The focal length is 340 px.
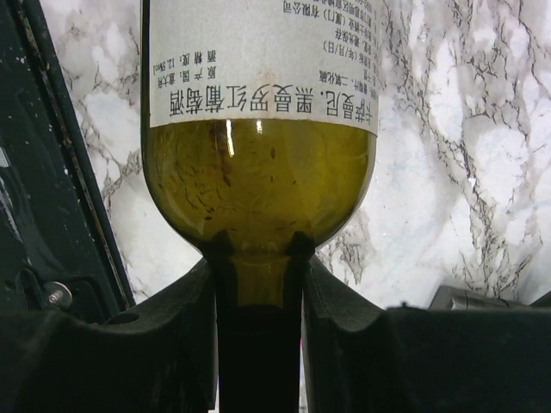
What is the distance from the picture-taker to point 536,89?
25.8 centimetres

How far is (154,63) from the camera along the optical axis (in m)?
0.083

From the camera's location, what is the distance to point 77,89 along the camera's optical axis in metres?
0.261

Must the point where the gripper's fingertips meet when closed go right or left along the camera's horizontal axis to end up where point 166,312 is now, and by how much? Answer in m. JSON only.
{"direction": "left", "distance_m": 0.020}

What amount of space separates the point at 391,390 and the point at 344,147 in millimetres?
63

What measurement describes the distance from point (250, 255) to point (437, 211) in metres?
0.239

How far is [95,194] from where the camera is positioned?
28.7 cm

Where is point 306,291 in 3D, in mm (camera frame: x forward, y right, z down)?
(97, 8, 24)

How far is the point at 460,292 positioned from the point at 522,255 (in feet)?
0.219

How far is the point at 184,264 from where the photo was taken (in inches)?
11.96

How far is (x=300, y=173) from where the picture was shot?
8.5 centimetres

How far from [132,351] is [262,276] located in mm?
53

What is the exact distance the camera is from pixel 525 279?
1.001 feet

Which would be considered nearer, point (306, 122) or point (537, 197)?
point (306, 122)

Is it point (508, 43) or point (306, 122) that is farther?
point (508, 43)

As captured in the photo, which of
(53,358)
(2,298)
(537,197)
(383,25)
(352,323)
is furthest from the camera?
(2,298)

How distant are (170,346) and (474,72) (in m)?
0.287

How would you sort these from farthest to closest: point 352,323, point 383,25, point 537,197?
point 537,197
point 383,25
point 352,323

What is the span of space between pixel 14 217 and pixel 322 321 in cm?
32.6

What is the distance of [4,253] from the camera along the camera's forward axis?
29.8 centimetres

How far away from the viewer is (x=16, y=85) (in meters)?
0.261

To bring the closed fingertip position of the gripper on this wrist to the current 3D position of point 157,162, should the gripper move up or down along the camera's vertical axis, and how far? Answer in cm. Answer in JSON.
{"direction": "up", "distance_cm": 3.2}

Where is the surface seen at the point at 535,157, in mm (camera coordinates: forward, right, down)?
(273, 211, -43)

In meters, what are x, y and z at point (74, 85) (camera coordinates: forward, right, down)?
(0.260, -0.159, -0.096)

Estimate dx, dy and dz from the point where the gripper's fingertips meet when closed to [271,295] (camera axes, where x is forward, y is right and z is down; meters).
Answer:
(-0.045, 0.004, 0.007)

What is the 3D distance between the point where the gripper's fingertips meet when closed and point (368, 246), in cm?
17.2

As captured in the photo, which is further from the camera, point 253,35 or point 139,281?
point 139,281
